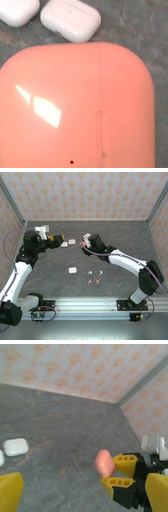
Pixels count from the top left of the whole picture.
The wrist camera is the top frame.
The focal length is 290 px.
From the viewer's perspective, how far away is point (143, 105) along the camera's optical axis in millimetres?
76

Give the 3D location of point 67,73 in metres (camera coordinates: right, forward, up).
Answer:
(-0.004, 0.074, 0.003)

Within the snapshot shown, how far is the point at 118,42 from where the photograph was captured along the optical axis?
31.2 centimetres

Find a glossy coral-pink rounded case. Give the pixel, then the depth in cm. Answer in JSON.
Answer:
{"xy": [73, 146], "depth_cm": 7.2}

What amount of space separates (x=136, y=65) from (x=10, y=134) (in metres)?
0.037

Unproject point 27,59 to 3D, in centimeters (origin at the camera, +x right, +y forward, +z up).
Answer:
(-1.5, 7.7, 0.7)

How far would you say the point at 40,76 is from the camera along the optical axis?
0.243 feet

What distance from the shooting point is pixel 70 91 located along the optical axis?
0.073 meters

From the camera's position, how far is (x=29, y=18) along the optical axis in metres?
0.305

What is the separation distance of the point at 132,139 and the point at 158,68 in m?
0.239

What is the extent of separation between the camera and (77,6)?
30.2 cm

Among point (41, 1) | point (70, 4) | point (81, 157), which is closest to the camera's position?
point (81, 157)

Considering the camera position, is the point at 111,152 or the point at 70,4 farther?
the point at 70,4

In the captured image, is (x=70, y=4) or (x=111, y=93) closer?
(x=111, y=93)

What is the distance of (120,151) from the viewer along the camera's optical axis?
7.3cm

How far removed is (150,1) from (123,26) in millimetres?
51

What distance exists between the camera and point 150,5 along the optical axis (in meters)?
0.337
